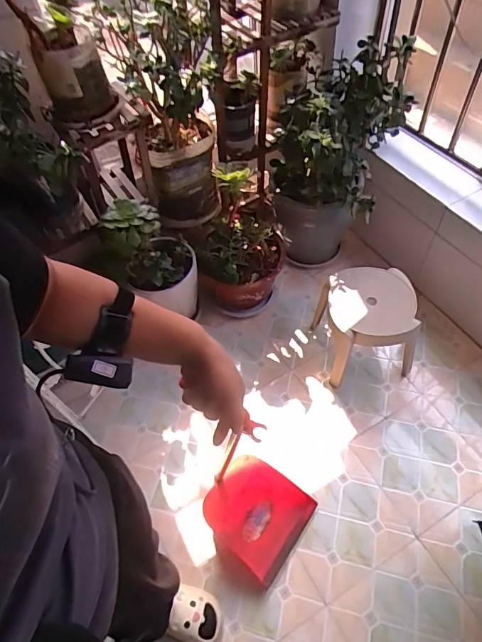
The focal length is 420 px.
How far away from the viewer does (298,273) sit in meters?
1.68

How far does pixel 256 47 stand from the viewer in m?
1.27

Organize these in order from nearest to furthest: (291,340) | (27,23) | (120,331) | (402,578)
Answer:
1. (120,331)
2. (27,23)
3. (402,578)
4. (291,340)

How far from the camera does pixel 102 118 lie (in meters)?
1.12

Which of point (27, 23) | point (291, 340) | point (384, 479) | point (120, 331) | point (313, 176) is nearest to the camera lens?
point (120, 331)

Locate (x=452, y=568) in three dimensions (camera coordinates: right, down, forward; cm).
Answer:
(53.8, 63.1, 107.4)

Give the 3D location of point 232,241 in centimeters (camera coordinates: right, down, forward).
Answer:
(-2.9, -25.6, 136.1)

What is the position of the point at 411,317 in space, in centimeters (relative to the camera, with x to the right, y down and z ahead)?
(48.6, -1.1, 120.3)

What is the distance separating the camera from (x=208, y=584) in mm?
1095

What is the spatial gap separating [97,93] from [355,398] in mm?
1150

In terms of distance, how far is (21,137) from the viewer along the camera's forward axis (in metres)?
1.01

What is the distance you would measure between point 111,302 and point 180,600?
89.2 cm

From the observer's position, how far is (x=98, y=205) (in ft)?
4.42

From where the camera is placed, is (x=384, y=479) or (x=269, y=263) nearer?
(x=384, y=479)

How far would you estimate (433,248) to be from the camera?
1.43 metres

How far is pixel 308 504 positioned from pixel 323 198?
0.93 m

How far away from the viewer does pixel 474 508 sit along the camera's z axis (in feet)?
3.79

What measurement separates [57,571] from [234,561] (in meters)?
0.91

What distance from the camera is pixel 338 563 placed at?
1104 millimetres

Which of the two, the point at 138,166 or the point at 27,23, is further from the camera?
the point at 138,166

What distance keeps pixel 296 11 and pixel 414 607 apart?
1685 mm

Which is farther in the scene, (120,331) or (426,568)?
(426,568)

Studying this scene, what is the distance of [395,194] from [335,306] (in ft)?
1.58
